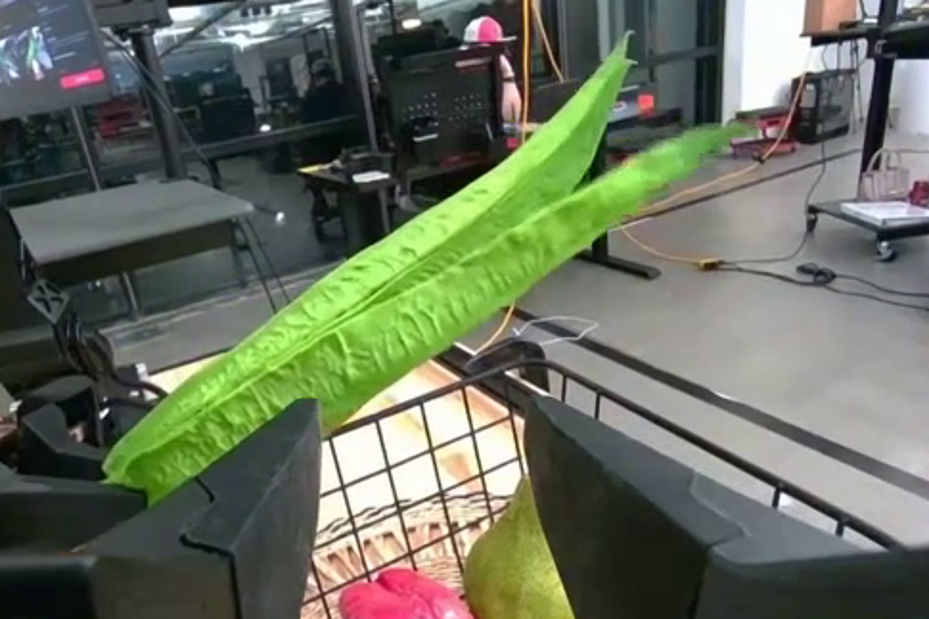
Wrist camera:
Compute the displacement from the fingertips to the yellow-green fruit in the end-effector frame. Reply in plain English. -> It needs 5.9 cm to the right, 18.4 cm down and 15.1 cm forward.
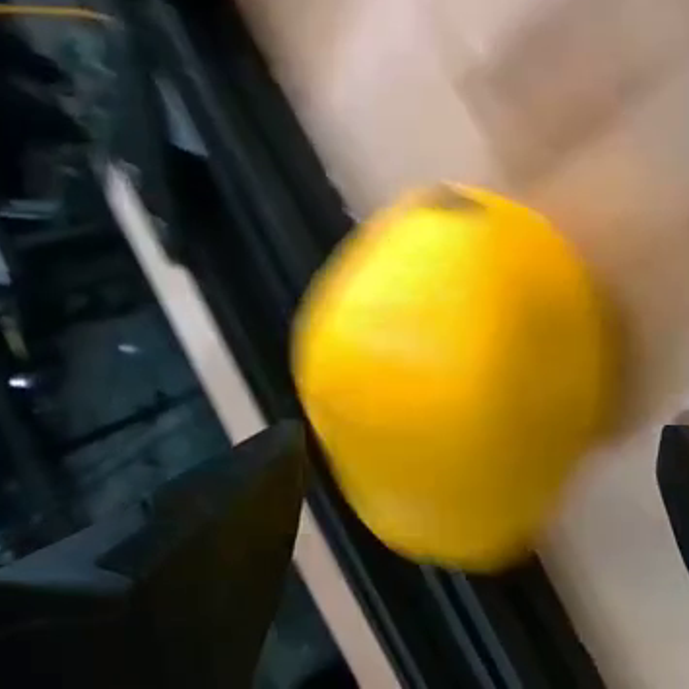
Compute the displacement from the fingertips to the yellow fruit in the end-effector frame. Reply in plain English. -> It needs 0.8 cm to the left, 2.4 cm up and 1.0 cm back.
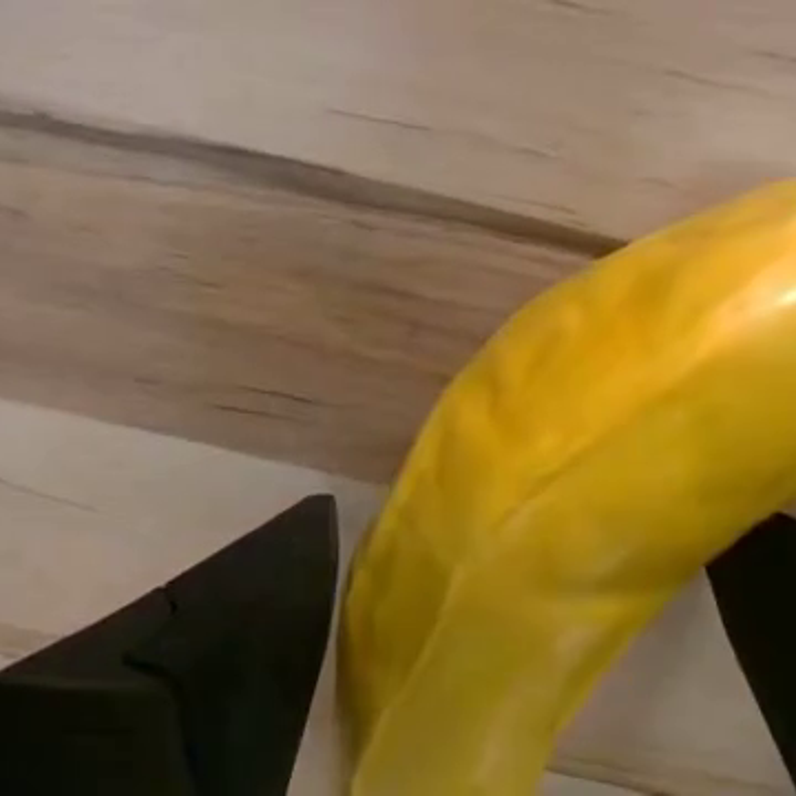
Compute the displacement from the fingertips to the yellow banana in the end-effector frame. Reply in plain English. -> It needs 1.8 cm to the right, 3.6 cm up and 2.8 cm back.
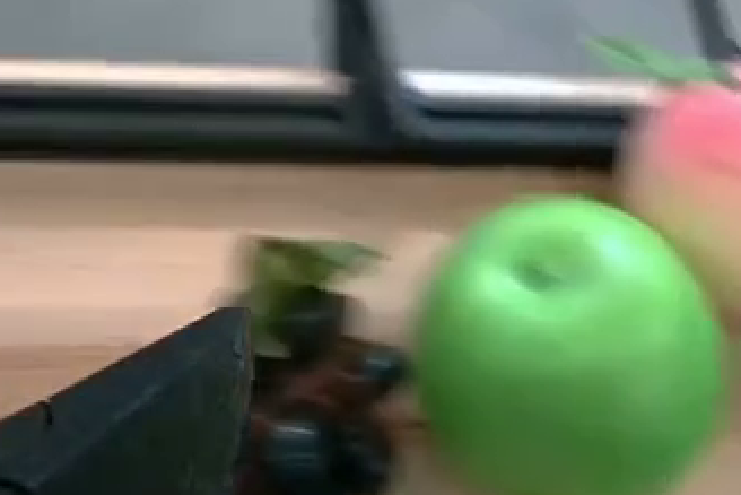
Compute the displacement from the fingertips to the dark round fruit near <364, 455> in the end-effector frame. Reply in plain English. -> It needs 3.1 cm to the left, 6.8 cm down and 5.5 cm forward.
